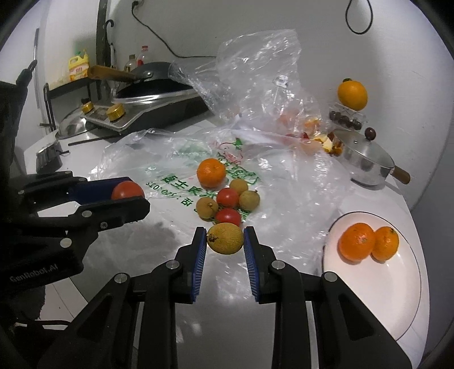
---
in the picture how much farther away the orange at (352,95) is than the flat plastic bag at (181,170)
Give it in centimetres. 5.7 centimeters
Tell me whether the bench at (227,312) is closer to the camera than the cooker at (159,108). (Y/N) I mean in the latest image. Y
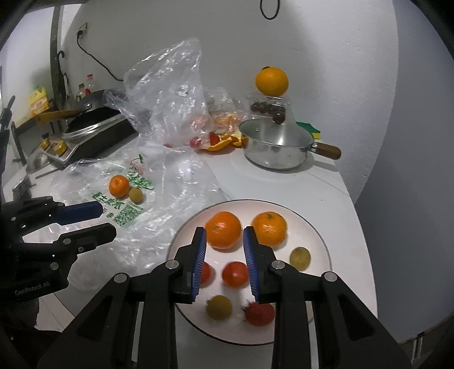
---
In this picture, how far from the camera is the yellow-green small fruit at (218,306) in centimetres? 12.8 centimeters
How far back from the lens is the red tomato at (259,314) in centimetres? 12.0 centimeters
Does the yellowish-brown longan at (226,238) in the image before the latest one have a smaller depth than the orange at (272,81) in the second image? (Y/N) Y
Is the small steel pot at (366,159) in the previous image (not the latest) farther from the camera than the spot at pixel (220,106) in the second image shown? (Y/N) N
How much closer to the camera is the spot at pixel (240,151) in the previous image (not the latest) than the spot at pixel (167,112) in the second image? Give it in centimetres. 8.4 centimeters
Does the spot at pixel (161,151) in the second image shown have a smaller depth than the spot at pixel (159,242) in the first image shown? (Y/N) N
